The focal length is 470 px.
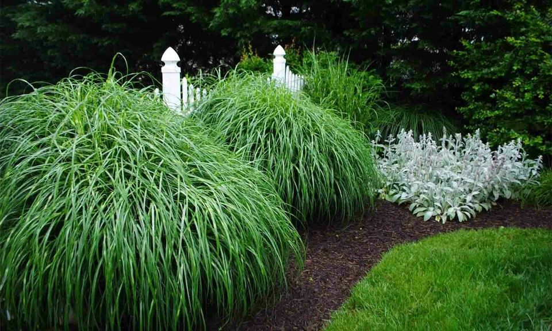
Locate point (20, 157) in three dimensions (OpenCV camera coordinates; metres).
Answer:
(-1.31, -0.04, 2.42)

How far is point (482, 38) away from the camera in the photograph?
19.5ft

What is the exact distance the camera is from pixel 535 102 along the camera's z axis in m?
5.36

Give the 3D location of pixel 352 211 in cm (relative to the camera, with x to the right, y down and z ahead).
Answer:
(62, 37, 379)

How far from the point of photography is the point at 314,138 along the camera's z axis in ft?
12.0

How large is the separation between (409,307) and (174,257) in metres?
1.31

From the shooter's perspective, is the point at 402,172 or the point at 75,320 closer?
the point at 75,320

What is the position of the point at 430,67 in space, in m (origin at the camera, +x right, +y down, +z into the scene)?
(2.06, -1.31, 6.29)

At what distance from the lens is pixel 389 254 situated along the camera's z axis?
3309 mm

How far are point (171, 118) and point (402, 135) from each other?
2691 millimetres

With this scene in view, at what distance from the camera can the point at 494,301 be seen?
257cm

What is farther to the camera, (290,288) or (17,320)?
(290,288)

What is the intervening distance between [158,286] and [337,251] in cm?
167

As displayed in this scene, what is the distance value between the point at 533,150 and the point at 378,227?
2547 mm

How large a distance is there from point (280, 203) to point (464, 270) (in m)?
1.23

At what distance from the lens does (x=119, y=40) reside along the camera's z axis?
32.9 ft

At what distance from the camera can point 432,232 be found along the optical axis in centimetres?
386

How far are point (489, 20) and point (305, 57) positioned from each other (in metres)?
2.19

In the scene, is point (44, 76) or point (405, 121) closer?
point (405, 121)

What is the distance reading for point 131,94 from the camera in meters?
2.91

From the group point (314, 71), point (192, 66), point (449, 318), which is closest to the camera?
point (449, 318)

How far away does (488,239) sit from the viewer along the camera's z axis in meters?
3.54

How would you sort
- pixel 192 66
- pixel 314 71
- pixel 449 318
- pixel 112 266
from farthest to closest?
pixel 192 66
pixel 314 71
pixel 449 318
pixel 112 266
